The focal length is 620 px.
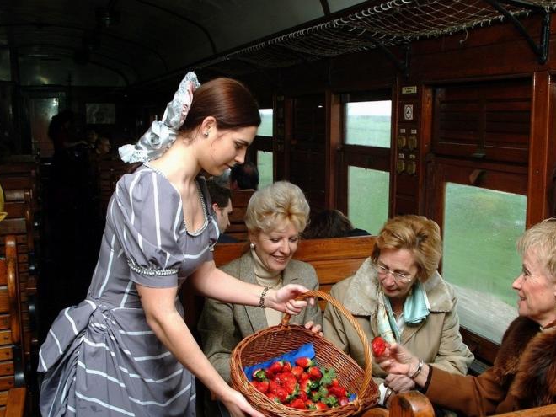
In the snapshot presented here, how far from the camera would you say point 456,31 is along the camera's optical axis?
4.02 m

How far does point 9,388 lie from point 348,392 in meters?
1.66

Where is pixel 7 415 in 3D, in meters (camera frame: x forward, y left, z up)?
(2.50, 1.08, -0.83)

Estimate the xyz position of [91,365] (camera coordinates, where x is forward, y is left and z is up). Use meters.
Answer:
(2.05, 0.61, -0.51)

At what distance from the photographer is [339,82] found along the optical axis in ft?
19.2

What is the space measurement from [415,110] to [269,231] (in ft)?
6.92

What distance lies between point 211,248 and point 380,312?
1035 millimetres

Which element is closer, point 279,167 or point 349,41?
point 349,41

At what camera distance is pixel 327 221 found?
4.00 meters

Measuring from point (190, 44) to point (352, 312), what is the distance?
927 centimetres

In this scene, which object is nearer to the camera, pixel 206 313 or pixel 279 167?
pixel 206 313

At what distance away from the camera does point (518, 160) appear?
364 cm

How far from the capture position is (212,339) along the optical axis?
287 cm

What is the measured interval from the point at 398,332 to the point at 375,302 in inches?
6.9

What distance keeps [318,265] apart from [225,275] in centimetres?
123

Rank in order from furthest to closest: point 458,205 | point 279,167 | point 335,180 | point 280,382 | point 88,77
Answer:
point 88,77, point 279,167, point 335,180, point 458,205, point 280,382

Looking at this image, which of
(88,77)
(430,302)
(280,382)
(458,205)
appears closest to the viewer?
(280,382)

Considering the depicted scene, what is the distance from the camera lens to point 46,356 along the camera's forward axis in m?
2.09

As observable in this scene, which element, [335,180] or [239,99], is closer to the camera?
[239,99]

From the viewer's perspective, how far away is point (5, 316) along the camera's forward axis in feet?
9.65

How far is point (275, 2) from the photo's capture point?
278 inches

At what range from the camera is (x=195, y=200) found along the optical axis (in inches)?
82.2

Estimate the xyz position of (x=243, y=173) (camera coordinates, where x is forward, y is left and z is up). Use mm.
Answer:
(6121, 335, 339)
